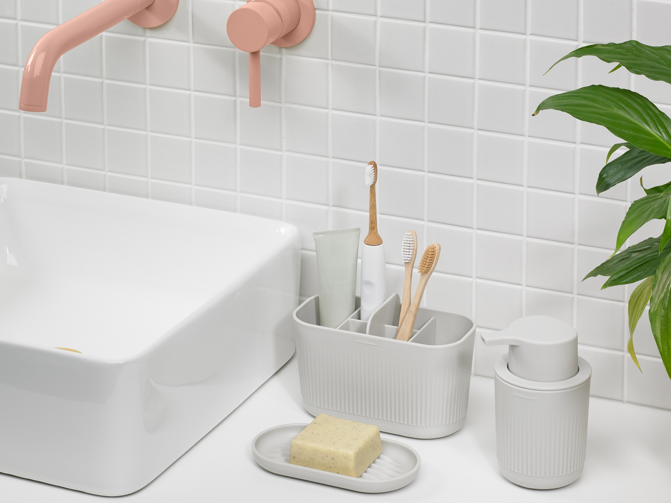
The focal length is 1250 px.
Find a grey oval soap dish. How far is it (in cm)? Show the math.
Pixel: (369, 481)
Opposite edges: (251, 449), (417, 475)
Apparent size = √((417 − 251)² + (475 − 449)²) = 168 px
Physical size ≈ 13.5 cm
Depth = focal length × physical size ÷ apparent size = 1250 × 13.5 ÷ 168 = 100.4 cm
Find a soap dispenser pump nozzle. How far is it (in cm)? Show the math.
Pixel: (539, 348)
Opposite edges: (480, 334), (577, 359)
Apparent size = √((577 − 480)² + (359 − 334)²) = 100 px
Physical size ≈ 7.7 cm
Depth = focal length × physical size ÷ apparent size = 1250 × 7.7 ÷ 100 = 96.2 cm
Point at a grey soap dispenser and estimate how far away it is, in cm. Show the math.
Pixel: (541, 403)
Opposite edges: (536, 316), (543, 487)
Apparent size = √((543 − 536)² + (487 − 316)²) = 171 px
Physical size ≈ 13.4 cm
Depth = focal length × physical size ÷ apparent size = 1250 × 13.4 ÷ 171 = 98.0 cm
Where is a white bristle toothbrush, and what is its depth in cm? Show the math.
Pixel: (372, 256)
Opposite edges: (366, 320), (373, 161)
Apparent size = √((373 − 366)² + (320 − 161)²) = 159 px
Physical size ≈ 14.2 cm
Depth = focal length × physical size ÷ apparent size = 1250 × 14.2 ÷ 159 = 111.6 cm
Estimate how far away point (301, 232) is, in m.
1.21
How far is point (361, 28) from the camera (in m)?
1.11
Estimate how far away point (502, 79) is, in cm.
107.9
